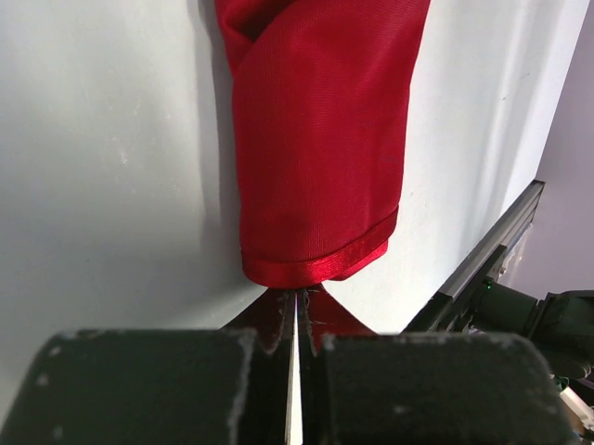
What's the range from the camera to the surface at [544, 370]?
3.3 centimetres or so.
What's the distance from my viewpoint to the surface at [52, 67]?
About 7.4 centimetres.
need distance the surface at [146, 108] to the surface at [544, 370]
The distance is about 9.4 centimetres.
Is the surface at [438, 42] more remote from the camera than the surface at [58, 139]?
Yes.
